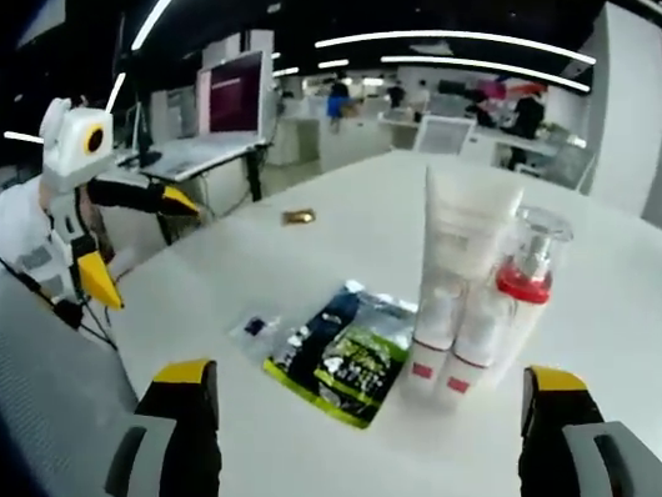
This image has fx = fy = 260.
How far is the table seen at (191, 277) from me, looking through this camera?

Roughly 37.1 cm.

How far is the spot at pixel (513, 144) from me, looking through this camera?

Roughly 175.6 cm.

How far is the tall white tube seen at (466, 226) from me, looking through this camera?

Roughly 14.0 cm.

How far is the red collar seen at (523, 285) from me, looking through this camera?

Roughly 12.6 cm.

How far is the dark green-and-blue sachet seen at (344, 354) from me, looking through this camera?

Roughly 24.4 cm.

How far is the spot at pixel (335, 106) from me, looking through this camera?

Roughly 264.0 cm.

